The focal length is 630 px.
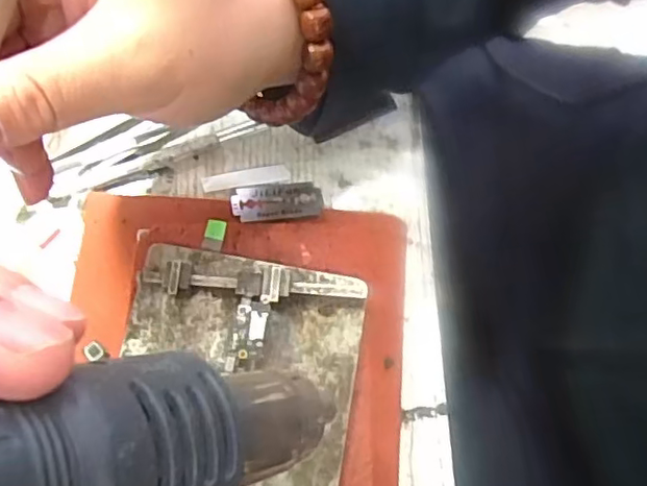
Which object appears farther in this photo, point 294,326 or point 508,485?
point 508,485

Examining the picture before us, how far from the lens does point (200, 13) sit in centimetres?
18.3

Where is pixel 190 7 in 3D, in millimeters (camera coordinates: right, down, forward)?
(-40, -70, 181)

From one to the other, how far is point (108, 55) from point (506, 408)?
0.39 metres

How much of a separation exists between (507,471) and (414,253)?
0.23 meters

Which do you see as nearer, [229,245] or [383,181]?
[229,245]

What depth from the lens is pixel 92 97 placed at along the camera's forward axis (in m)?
0.18

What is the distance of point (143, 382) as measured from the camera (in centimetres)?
11.4

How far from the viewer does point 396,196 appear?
0.30 meters

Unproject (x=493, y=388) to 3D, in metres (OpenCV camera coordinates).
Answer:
(0.120, 0.103, 0.471)

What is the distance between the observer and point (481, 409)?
46.6 centimetres

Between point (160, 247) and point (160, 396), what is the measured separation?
0.483 feet

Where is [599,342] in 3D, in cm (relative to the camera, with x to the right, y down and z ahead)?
(14.4, 5.1, 35.0)

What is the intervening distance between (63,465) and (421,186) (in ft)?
0.78

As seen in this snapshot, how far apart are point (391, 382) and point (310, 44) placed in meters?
0.14

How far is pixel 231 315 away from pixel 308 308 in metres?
0.03

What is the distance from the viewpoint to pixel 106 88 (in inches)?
6.93

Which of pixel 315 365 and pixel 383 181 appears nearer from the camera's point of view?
pixel 315 365

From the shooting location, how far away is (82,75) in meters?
0.17

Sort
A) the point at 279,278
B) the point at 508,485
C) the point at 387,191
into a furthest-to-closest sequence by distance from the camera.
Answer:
the point at 508,485, the point at 387,191, the point at 279,278

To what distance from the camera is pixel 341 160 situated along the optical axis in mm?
309

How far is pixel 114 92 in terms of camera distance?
0.582 feet

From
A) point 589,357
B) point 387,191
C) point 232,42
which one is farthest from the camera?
point 589,357
